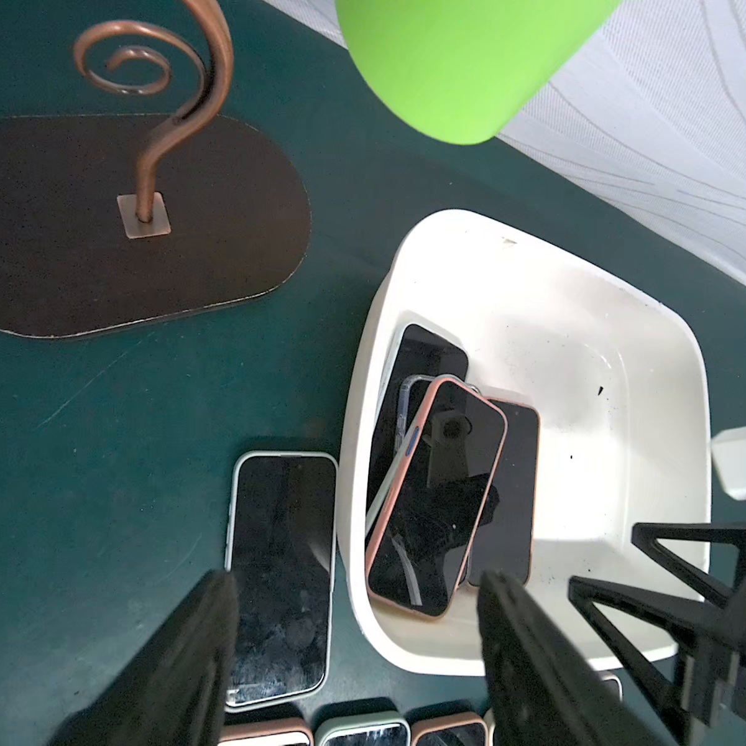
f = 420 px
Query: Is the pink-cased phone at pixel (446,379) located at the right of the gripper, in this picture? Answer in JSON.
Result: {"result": true}
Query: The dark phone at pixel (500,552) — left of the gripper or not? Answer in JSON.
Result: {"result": false}
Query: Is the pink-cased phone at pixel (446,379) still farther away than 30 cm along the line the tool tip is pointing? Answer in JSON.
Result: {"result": false}
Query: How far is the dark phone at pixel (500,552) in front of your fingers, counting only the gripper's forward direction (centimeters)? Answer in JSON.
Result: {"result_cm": 18.2}
